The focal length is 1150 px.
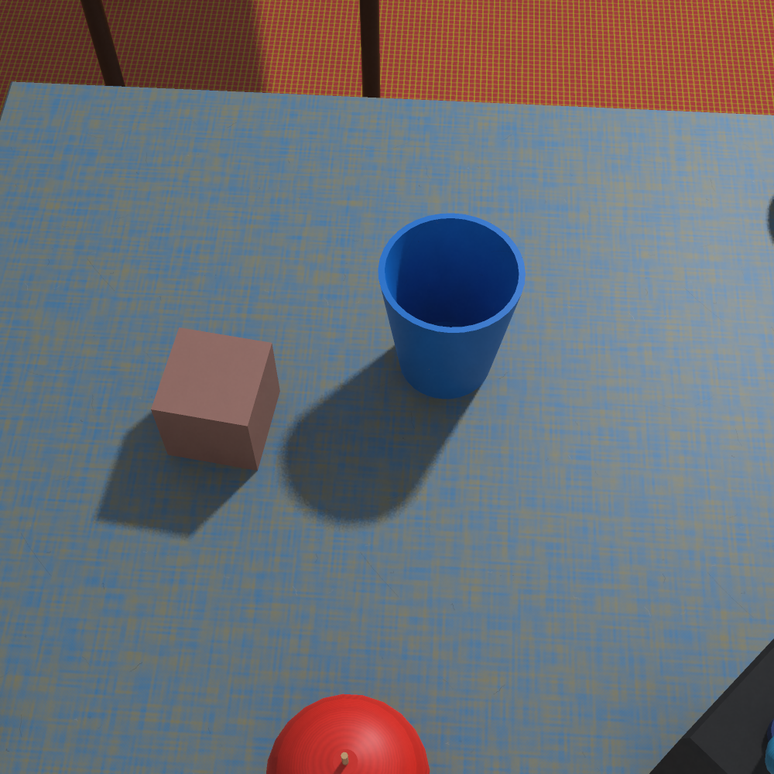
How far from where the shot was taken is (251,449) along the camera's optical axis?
21.25 inches

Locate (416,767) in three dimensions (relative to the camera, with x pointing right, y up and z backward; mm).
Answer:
(11, -146, -441)

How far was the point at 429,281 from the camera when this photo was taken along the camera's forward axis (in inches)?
22.50

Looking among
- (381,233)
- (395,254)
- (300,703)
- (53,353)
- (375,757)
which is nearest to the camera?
(375,757)

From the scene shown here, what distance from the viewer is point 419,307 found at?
1.912 ft

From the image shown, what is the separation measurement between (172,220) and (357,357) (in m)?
0.137

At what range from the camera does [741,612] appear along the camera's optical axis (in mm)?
522

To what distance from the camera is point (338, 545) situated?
539mm

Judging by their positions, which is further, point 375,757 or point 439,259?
point 439,259

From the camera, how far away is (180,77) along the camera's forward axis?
6.283 ft

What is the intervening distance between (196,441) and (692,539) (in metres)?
0.238

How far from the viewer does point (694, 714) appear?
1.637 feet

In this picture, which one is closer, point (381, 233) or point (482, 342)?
point (482, 342)

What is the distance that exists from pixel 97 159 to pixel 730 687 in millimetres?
451

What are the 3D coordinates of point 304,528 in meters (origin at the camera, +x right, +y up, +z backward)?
(-0.039, -0.067, -0.544)

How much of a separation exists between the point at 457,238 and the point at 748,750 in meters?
0.266

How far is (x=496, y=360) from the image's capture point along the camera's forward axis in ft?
1.937
